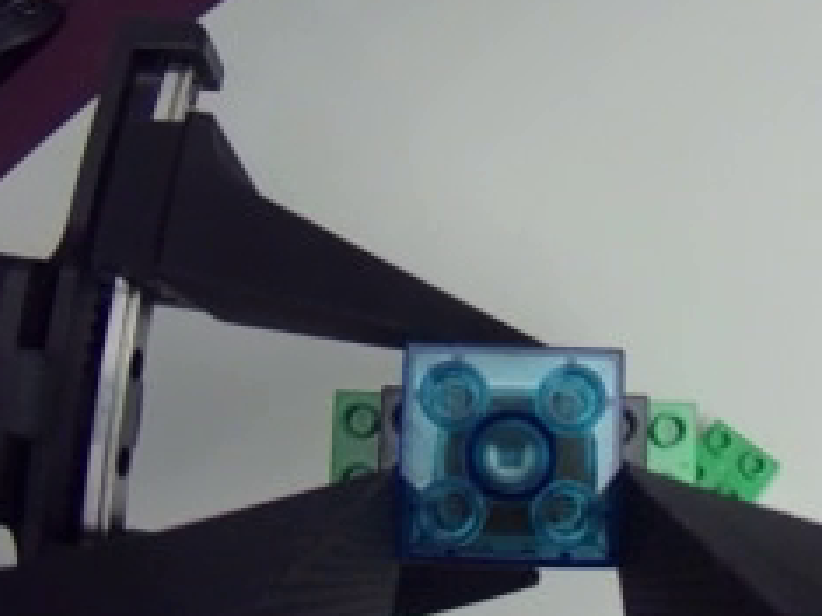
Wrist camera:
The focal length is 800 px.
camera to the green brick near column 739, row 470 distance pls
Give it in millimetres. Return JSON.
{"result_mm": 281}
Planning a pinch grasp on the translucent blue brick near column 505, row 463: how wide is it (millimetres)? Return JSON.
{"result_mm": 30}
